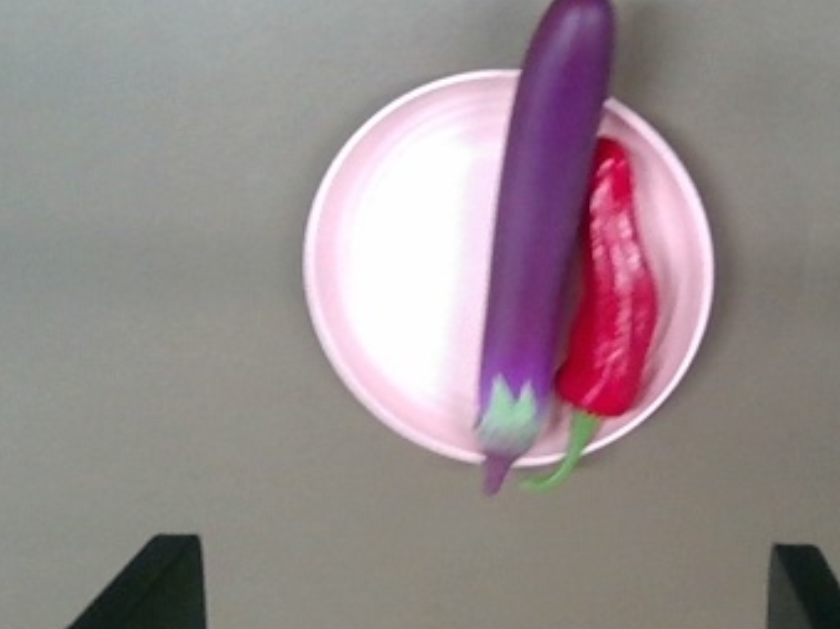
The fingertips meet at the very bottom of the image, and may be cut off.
<question>What left-right shift would put the TCP in line with the pink plate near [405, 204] in centimetres?</question>
<answer>left by 6.1 centimetres</answer>
<question>What left-right shift would put the TCP in line with the red chili pepper in centimetres?</question>
<answer>right by 4.4 centimetres</answer>
<question>What left-right shift would put the TCP in line with the purple eggplant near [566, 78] in centimetres?</question>
<answer>right by 1.7 centimetres</answer>
<question>How far does the hand need to go straight ahead to be even with the purple eggplant in centimetres?</question>
<answer>23.8 centimetres</answer>
<question>how far is the red chili pepper in front of gripper along the direction its pointing
Use centimetres.</question>
<answer>28.5 centimetres</answer>
